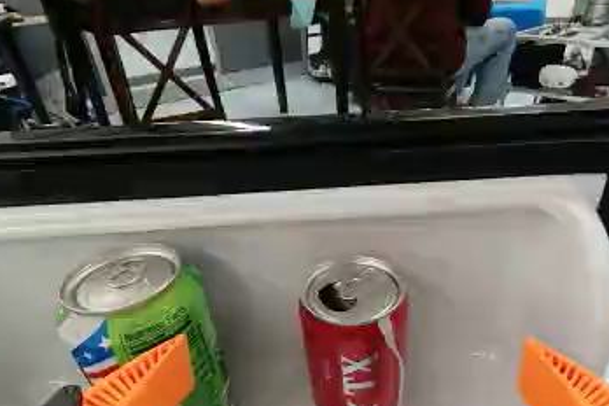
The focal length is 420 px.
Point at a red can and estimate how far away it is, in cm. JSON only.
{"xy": [356, 357], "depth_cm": 20.1}
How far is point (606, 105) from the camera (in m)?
0.205
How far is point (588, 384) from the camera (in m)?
0.146
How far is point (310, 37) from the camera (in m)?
4.114
